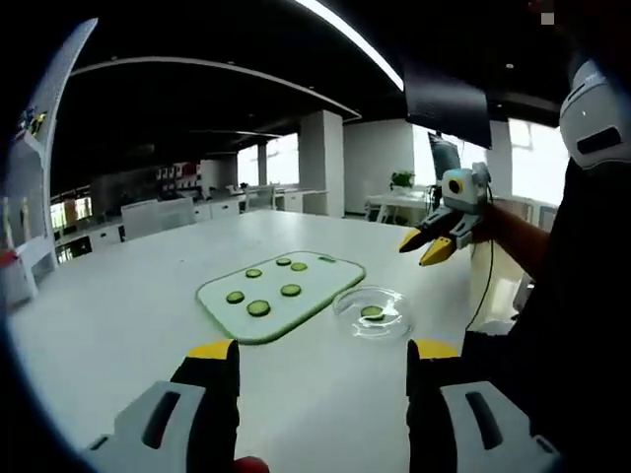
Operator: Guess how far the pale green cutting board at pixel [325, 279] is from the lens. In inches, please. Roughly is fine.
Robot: About 15 inches from the camera.
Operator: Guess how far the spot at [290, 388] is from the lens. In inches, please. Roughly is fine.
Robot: About 6 inches from the camera.
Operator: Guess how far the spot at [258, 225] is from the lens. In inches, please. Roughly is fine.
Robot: About 34 inches from the camera.
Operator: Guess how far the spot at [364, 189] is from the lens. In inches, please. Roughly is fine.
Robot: About 200 inches from the camera.
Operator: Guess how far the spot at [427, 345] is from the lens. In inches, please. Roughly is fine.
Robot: About 4 inches from the camera.
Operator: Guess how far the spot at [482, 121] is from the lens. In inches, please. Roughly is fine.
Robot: About 28 inches from the camera.
